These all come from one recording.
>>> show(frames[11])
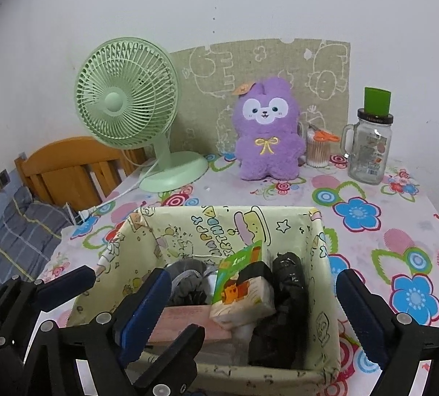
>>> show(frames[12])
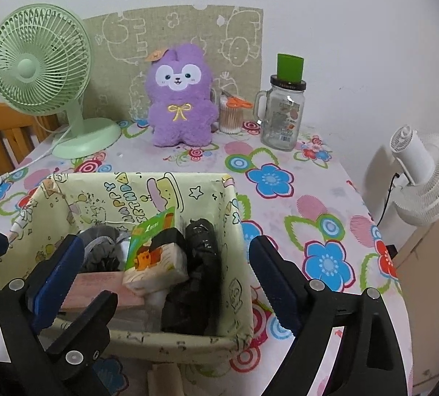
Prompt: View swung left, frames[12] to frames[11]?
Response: Yes.

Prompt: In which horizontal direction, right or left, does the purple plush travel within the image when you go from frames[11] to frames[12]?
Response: Left.

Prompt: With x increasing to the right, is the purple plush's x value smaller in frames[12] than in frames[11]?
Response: Yes.

